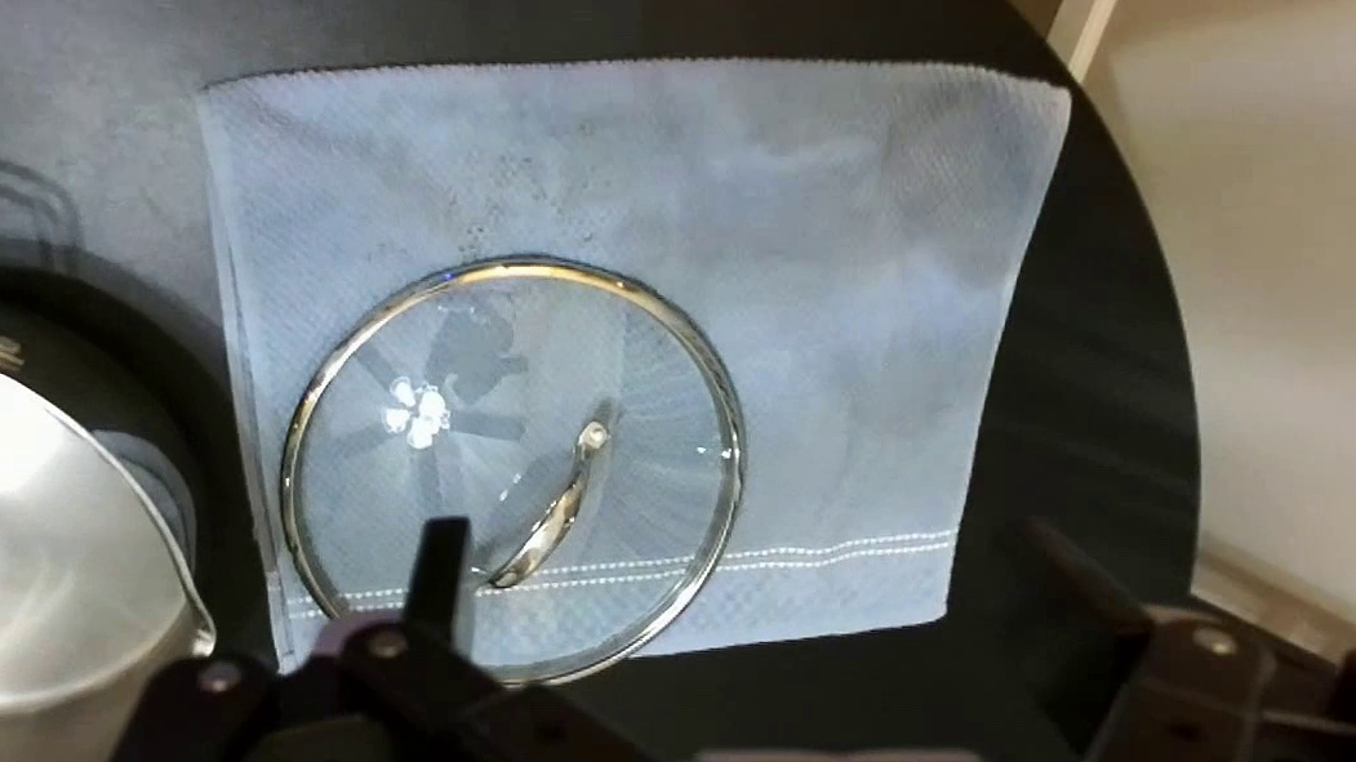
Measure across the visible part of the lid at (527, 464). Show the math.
Real span ≈ 25.4 cm
Edges: (311, 382), (728, 541)
Span in the image = √((728 - 311)² + (541 - 382)²) = 446 px
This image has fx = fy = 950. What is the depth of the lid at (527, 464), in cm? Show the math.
Distance = focal length × real span / span in the image = 950 × 25.4 / 446 = 54.1 cm
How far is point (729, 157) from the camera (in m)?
0.474
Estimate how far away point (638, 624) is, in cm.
57.4
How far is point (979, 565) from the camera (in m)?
0.613
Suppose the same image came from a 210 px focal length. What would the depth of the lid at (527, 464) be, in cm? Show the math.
Distance = focal length × real span / span in the image = 210 × 25.4 / 446 = 12.0 cm
